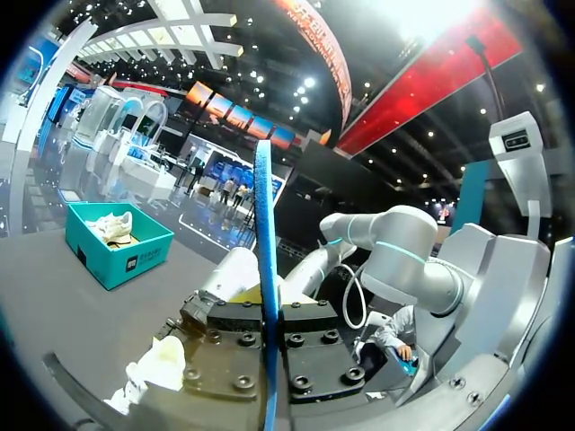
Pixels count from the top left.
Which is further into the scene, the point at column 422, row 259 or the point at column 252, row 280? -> point at column 252, row 280
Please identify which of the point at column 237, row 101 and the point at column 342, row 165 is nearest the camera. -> point at column 342, row 165
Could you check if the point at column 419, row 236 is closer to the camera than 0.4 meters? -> yep
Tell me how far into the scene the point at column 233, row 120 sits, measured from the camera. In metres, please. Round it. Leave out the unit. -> 5.7
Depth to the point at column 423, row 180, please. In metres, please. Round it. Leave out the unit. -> 5.0
